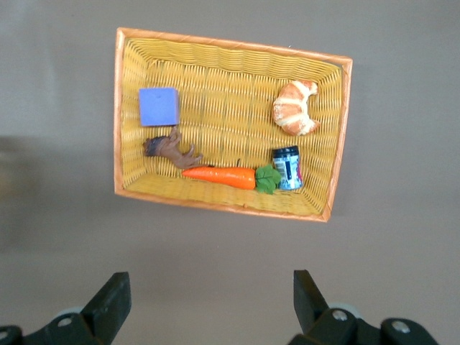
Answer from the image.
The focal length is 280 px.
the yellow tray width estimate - 395 mm
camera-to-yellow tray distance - 474 mm
